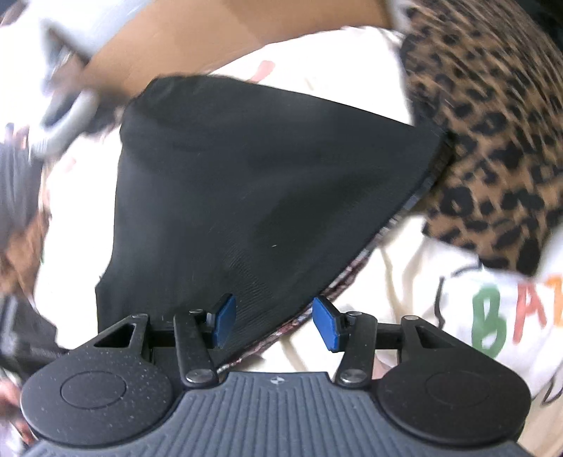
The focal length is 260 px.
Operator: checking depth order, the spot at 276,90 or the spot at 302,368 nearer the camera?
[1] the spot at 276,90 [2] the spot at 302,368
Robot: 2
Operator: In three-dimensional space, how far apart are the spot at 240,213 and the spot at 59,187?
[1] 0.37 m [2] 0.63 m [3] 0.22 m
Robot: 2
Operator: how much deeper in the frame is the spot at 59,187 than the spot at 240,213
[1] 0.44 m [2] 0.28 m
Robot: 2
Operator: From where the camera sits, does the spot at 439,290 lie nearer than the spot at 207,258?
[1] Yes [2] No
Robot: 1
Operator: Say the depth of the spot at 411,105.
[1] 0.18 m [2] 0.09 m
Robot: 1
